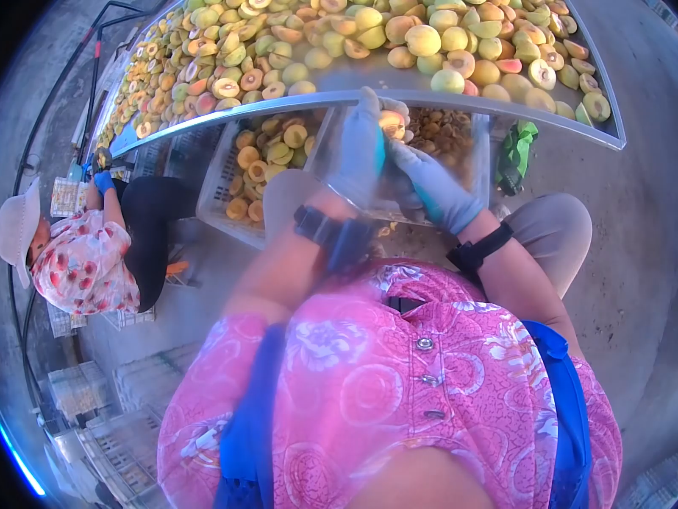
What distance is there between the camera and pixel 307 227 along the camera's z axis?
0.31m

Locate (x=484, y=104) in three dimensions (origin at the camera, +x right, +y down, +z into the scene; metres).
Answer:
(0.225, -0.242, 0.316)

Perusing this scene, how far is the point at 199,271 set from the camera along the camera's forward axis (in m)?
1.12

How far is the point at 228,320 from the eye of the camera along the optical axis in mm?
240

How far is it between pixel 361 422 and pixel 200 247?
116.7cm

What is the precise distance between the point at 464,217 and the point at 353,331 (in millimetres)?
200

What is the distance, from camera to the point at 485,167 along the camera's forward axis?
0.47 metres

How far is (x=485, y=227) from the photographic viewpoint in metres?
0.28

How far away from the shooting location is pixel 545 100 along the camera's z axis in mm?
288

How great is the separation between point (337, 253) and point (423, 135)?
0.53 metres

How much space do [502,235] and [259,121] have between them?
30.92 inches

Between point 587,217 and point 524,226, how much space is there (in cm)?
11.8

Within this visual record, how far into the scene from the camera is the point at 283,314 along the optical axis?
0.29 m

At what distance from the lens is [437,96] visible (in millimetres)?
339

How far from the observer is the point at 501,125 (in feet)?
1.32

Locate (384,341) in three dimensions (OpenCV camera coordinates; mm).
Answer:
(36, 71, 202)

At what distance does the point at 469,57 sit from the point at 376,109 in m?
0.25

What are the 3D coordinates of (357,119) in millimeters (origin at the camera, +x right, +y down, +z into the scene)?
(19, -166, 290)
